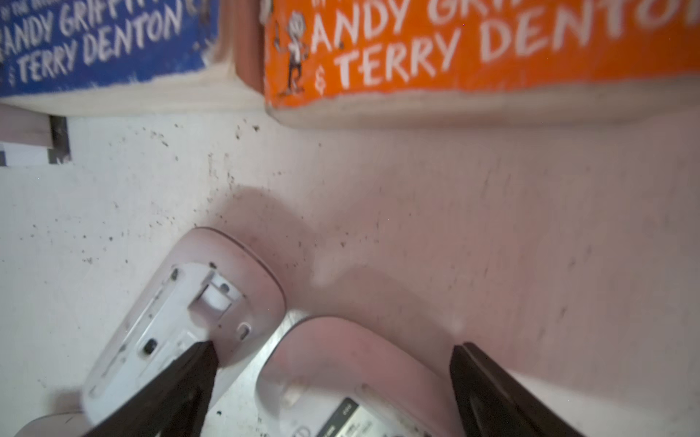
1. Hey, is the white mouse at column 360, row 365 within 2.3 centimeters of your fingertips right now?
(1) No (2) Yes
(2)
